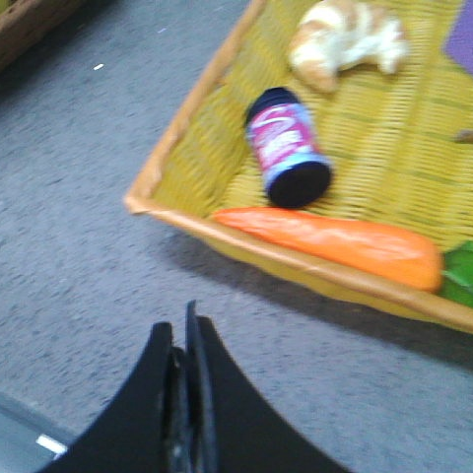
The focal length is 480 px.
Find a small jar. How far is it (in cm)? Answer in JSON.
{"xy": [287, 147], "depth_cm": 32.8}
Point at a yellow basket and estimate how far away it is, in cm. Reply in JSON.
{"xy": [187, 103], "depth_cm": 34.1}
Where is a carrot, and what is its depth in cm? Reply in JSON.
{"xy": [330, 241], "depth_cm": 29.8}
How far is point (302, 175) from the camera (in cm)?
32.5
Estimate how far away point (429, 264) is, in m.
0.28
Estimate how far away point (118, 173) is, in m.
0.39
